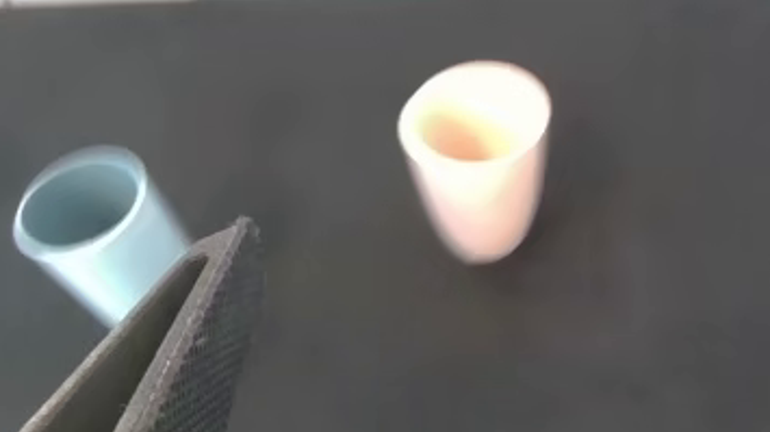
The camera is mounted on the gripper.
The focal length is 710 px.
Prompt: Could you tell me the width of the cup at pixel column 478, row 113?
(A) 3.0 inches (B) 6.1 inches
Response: A

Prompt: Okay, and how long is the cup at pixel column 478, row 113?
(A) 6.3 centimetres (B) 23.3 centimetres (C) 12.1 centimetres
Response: C

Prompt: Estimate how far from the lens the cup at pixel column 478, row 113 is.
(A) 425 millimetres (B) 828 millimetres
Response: A

